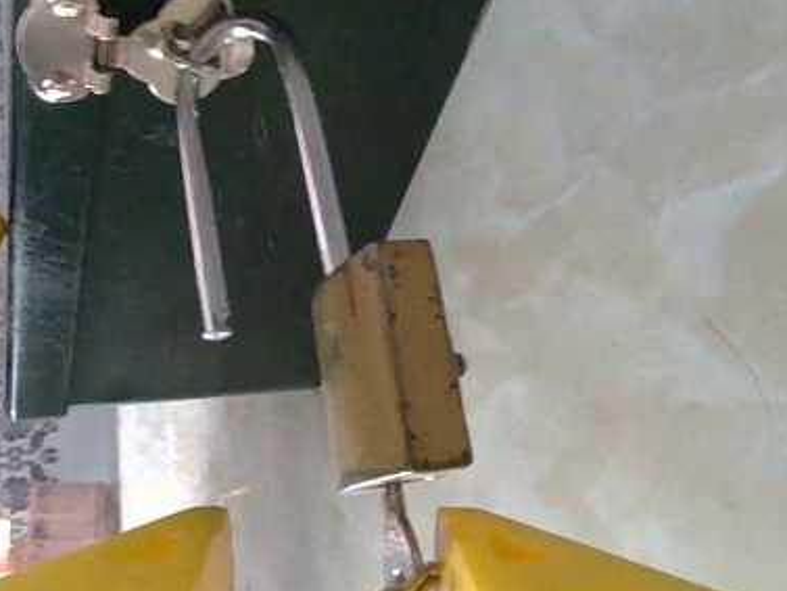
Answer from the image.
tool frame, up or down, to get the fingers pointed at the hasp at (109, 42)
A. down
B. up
B
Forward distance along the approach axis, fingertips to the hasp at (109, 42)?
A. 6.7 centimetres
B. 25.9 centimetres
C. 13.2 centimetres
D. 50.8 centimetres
A
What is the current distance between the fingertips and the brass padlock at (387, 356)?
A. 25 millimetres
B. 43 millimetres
A
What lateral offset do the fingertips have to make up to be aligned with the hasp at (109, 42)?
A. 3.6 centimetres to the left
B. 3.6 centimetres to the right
A
